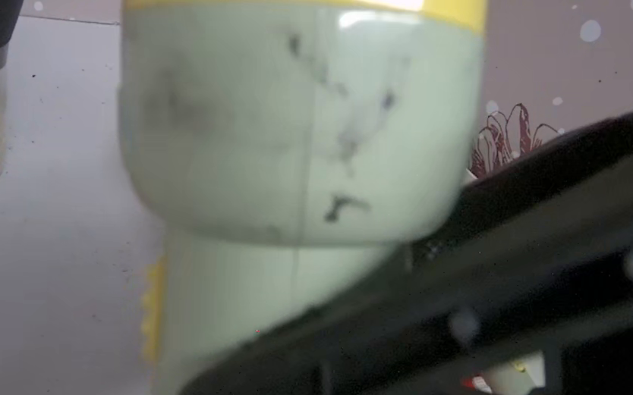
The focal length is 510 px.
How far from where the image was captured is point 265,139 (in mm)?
51

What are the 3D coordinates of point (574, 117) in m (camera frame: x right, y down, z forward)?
(0.322, -0.095, 0.690)

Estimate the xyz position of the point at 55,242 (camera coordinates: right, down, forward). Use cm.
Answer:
(-16.1, 2.6, 29.8)

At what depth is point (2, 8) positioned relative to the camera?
0.785 ft

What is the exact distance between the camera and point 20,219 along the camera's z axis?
0.975 ft

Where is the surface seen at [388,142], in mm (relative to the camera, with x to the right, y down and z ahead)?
(7, -5, 54)

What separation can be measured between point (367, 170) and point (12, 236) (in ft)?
0.982

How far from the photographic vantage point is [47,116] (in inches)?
14.72

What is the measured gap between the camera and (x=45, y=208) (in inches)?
12.31

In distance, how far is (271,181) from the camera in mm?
52

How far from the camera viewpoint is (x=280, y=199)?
5.2cm

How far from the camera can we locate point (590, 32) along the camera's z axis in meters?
0.666

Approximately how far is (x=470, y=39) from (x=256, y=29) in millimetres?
24

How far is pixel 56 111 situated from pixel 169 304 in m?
0.383

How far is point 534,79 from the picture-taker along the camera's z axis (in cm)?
71.4
